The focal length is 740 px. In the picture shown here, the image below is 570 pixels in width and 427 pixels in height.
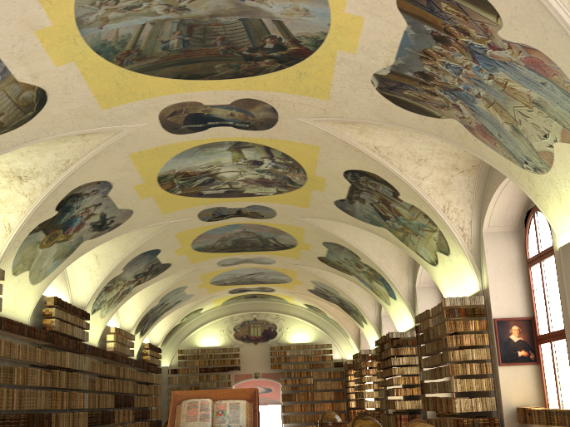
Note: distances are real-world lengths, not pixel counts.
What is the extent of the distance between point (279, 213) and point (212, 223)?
7.79 ft

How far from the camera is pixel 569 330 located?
11.9m

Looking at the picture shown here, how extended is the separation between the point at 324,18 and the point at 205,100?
12.9 feet

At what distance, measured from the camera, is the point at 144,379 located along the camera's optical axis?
33282mm

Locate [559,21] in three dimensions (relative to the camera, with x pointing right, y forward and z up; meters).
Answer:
(3.20, 8.74, 2.25)

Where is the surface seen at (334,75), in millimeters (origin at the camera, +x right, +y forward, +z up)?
(856, 12743, 2383)

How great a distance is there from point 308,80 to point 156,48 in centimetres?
277

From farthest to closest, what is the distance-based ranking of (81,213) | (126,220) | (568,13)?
(126,220) > (81,213) > (568,13)

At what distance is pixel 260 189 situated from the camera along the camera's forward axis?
797 inches

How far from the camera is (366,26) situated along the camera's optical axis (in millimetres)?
10936

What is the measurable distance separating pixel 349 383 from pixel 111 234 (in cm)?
2125

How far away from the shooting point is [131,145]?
51.7ft

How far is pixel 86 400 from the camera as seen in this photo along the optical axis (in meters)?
22.7

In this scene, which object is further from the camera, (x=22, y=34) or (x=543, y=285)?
(x=543, y=285)

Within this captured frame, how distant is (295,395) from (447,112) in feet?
97.5

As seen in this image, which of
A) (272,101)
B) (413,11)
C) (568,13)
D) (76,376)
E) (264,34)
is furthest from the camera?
(76,376)

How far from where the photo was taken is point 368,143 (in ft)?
50.7

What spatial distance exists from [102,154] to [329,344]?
26.8 m

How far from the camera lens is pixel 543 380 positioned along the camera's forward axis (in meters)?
15.4

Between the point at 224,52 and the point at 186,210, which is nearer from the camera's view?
the point at 224,52

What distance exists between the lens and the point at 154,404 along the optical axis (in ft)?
117

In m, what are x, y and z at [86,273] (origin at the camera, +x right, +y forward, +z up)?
(-6.41, 23.58, -1.94)
